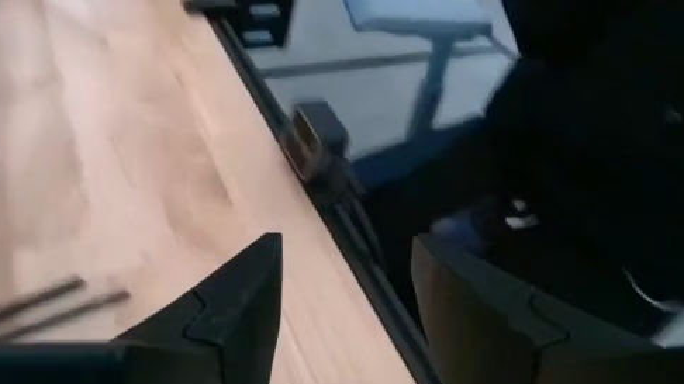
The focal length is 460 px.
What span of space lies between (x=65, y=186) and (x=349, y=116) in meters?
1.489

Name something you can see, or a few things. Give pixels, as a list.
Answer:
- dark-clothed person (643,104)

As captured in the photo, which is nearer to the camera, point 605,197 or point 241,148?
point 241,148

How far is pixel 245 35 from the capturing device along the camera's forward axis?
0.729 m

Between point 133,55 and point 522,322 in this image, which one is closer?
point 522,322

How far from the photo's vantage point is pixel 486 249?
0.583 m

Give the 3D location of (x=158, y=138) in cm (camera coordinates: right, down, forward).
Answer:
(-14.5, -4.2, 34.9)

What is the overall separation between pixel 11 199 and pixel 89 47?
6.97 inches

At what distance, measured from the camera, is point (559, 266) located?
586 mm

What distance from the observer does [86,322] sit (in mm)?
251

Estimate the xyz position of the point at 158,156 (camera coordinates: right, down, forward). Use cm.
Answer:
(-14.1, -2.7, 33.8)

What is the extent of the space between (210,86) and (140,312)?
21.9 centimetres

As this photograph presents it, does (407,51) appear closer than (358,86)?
No

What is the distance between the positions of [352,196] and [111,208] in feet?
0.549

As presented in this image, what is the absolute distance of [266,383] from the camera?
8.8 centimetres

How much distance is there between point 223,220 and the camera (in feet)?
1.044

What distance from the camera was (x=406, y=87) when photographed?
196.1 cm

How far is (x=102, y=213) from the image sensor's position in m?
0.295
